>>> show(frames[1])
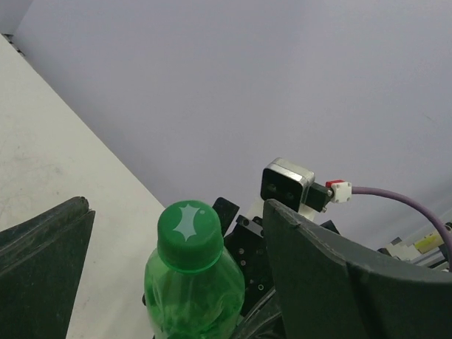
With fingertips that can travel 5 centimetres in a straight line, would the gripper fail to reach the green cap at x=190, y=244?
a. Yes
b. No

b

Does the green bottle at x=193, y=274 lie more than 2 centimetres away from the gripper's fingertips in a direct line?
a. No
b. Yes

b

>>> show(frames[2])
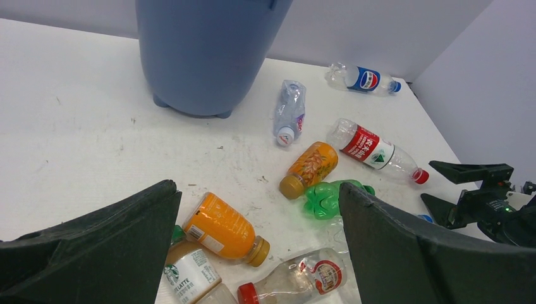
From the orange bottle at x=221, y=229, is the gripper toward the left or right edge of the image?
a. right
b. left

a

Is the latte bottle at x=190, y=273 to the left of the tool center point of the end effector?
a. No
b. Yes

b

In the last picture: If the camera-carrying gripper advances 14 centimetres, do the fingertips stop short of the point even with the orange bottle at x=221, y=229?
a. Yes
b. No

b

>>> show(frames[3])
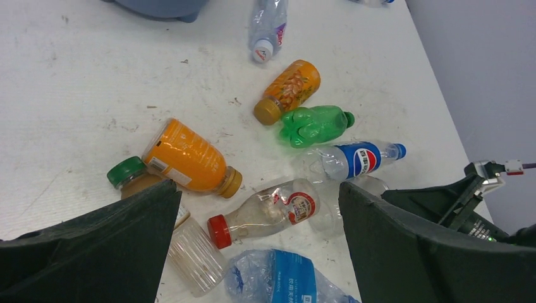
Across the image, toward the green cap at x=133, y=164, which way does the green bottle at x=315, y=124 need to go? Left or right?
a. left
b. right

a

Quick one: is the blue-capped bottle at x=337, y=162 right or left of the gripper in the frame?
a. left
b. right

b

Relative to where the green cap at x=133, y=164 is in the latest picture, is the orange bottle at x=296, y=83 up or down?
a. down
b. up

b

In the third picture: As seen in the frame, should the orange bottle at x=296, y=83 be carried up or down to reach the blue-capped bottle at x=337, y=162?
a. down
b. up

a

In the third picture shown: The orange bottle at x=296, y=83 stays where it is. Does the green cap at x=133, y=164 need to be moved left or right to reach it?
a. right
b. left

a

